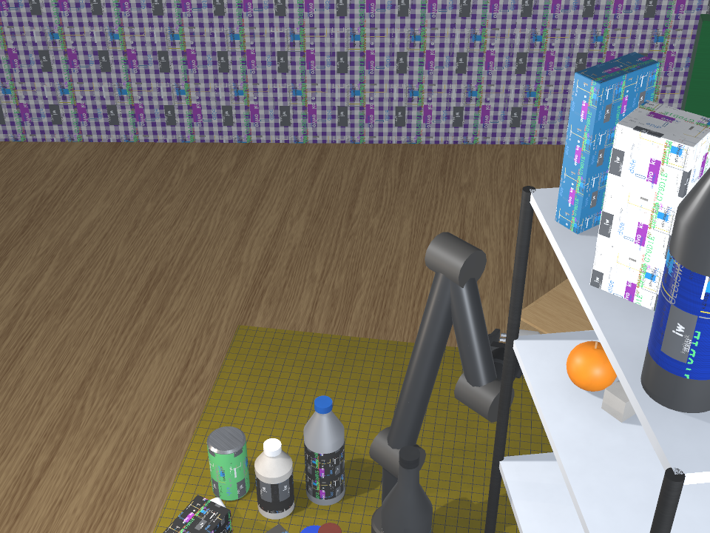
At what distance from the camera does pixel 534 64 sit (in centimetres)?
440.6

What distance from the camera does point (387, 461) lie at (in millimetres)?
1561

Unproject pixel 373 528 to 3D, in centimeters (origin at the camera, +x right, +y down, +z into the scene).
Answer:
(3.0, 43.3, 166.5)

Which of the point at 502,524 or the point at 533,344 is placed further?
the point at 502,524

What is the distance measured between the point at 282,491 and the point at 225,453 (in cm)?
11.3

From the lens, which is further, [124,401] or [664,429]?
[124,401]

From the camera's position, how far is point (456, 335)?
147.7 cm

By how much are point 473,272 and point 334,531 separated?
0.484 m

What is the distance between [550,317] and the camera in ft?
7.449

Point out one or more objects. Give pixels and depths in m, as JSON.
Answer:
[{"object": "block", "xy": [617, 402], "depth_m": 1.225}, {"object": "can", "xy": [228, 463], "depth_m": 1.696}]

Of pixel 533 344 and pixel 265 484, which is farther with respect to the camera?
pixel 265 484

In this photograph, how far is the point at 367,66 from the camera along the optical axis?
4.422m

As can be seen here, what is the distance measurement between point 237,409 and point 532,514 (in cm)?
71.6

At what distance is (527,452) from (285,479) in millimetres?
467

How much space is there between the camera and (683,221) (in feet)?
2.716

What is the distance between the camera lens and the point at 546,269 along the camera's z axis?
3821 millimetres

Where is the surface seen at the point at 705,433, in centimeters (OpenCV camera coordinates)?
(31.1, 14.8, 89.1)

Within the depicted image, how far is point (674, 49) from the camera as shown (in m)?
4.357
